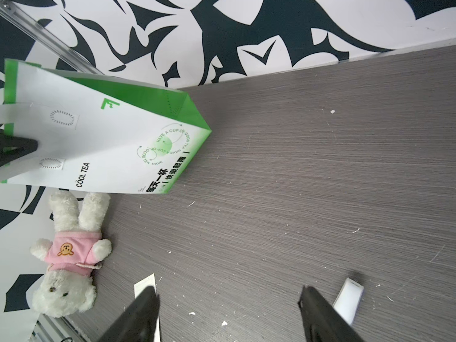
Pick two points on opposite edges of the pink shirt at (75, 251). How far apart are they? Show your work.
Actual span ≈ 11.7 cm
Edge pixels: (49, 248), (93, 254)
Span in pixels = √((93 - 49)² + (254 - 248)²) = 44 px
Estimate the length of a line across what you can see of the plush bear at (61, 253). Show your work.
Actual span ≈ 20.0 cm
Edge pixels: (32, 253), (109, 253)
Span in pixels = 109 - 32 = 77 px
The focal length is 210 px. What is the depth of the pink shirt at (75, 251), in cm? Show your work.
Depth = focal length × actual span / span in pixels = 210 × 11.7 / 44 = 55.8 cm
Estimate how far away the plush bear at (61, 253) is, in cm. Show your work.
Depth = focal length × actual span / span in pixels = 210 × 20.0 / 77 = 54.5 cm
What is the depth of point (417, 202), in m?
0.294
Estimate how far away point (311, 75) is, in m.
0.450
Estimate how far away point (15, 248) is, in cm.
60.4
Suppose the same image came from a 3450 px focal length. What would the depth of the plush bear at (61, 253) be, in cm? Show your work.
Depth = focal length × actual span / span in pixels = 3450 × 20.0 / 77 = 896.1 cm
